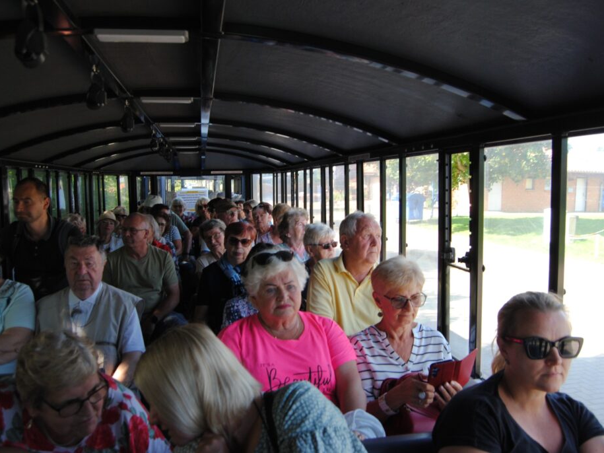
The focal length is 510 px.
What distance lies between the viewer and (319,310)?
11.8ft

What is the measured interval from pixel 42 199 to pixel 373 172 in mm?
4796

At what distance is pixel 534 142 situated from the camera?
4062mm

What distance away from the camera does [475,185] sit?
488cm

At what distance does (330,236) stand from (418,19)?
2.44m

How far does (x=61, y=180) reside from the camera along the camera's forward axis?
11533mm

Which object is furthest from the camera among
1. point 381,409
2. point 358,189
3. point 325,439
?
point 358,189

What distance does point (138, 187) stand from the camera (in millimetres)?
17339

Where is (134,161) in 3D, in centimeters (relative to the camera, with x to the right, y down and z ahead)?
(-517, -201, 1567)

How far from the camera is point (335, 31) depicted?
137 inches

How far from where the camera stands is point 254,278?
285cm

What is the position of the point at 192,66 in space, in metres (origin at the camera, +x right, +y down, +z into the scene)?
(-1.10, -1.61, 5.11)

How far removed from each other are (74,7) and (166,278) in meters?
2.54

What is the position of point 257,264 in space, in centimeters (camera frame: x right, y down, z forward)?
(-25, 21, 287)

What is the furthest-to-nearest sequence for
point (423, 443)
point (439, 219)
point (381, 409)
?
point (439, 219) → point (381, 409) → point (423, 443)

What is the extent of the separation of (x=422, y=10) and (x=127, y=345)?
2759mm

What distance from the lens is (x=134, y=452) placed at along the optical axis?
211cm

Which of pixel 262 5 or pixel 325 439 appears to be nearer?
pixel 325 439

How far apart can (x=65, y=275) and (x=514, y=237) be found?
4.03 m

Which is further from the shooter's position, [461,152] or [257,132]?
[257,132]

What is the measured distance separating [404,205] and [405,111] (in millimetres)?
1723

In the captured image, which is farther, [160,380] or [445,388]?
[445,388]

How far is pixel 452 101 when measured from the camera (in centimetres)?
435
